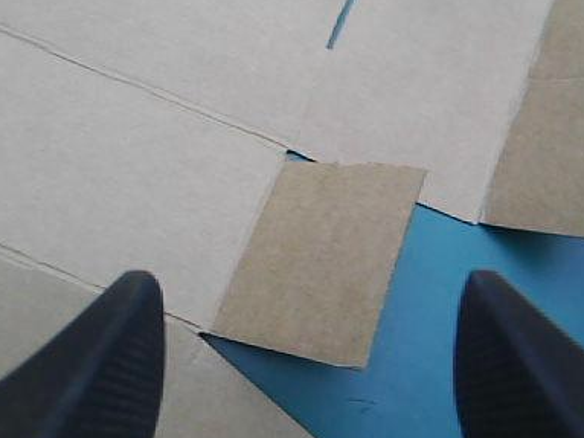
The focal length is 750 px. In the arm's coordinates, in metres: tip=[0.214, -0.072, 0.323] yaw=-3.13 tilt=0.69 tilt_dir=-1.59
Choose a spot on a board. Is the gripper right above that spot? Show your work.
Board: pixel (119, 23)
Going straight down, the gripper lands at: (284, 362)
Error right in the picture ≈ -0.091 m
Error up in the picture ≈ 0.170 m
Picture right, in the arm's axes = (cos(yaw), sin(yaw)) = (cos(-3.13), sin(-3.13)) = (-1.000, -0.012)
Picture up, in the arm's axes = (-sin(yaw), cos(yaw)) = (0.012, -1.000)
Move = error right × picture right + error up × picture up = -0.091 × (-1.000, -0.012) + 0.170 × (0.012, -1.000) = (0.093, -0.169) m
New position = tip + move = (0.214, -0.072) + (0.093, -0.169) = (0.307, -0.241) m
Length of the move = √(0.093² + (-0.169)²) = 0.193 m
Lined up (within 0.02 m)? 0.193 ≥ 0.02, so no
